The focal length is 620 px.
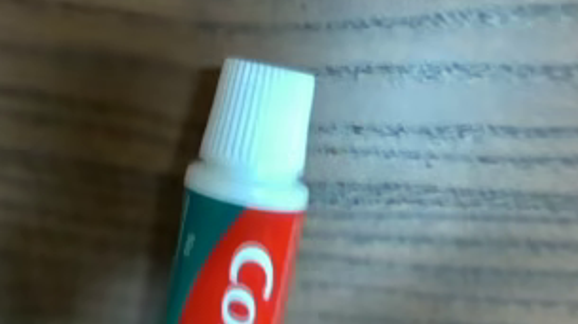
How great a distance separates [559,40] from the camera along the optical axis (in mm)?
121

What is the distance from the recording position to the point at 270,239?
101 mm

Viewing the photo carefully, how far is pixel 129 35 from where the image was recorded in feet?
0.378

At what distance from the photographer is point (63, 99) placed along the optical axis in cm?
11.5

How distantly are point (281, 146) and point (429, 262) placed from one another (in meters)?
0.042

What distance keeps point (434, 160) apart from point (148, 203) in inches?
2.21

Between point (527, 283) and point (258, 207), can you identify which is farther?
point (527, 283)

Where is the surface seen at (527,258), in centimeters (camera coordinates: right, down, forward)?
(4.8, 2.0, 12.4)

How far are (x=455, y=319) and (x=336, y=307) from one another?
0.081 ft

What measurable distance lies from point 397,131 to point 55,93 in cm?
6.5

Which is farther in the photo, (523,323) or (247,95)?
(523,323)

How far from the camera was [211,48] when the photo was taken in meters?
0.117

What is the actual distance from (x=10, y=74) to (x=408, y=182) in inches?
3.07

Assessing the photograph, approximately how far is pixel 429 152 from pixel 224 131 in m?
0.042

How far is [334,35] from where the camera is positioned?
4.64 inches

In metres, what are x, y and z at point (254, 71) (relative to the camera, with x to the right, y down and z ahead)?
(-0.006, -0.015, 0.105)

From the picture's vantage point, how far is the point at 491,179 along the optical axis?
122mm

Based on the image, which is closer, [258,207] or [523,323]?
[258,207]

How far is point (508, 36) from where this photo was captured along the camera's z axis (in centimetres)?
12.0

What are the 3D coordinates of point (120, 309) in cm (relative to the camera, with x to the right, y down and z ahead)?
(-3.3, 2.9, 11.9)

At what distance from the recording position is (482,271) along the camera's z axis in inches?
4.86
